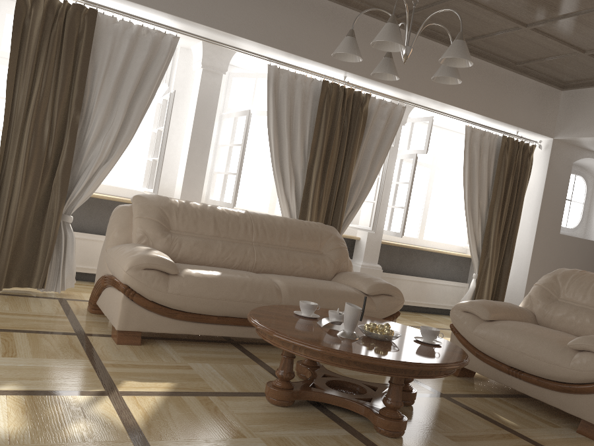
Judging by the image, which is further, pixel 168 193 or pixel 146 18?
pixel 168 193

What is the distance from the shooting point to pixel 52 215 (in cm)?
443

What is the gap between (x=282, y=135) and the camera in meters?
5.35

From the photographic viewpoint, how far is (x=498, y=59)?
20.0 ft

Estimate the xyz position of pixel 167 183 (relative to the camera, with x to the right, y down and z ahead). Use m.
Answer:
(-1.24, -0.38, 5.60)

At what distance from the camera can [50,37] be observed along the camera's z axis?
14.0ft

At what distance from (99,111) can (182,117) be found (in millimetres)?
1152

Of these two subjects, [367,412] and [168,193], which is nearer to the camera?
[367,412]

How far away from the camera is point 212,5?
472 cm

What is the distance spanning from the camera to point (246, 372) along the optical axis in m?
3.34

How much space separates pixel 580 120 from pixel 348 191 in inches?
115

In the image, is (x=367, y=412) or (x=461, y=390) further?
(x=461, y=390)

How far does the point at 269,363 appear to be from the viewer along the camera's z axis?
3.64 metres

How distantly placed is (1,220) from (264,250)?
193cm

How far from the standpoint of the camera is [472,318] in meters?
4.11

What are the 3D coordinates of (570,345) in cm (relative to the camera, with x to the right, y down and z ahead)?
(160, 72, 345)

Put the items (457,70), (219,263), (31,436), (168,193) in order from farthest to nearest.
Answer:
(168,193) → (219,263) → (457,70) → (31,436)

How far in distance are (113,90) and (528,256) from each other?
4.91 meters

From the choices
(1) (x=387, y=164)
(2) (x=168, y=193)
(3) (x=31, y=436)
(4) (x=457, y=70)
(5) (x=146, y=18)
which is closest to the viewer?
(3) (x=31, y=436)

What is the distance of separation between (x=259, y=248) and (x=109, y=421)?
223 cm

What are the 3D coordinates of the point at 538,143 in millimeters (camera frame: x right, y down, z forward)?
(2848, -943, 6938)

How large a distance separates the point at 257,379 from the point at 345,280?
4.96 ft

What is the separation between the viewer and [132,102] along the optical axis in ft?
15.5
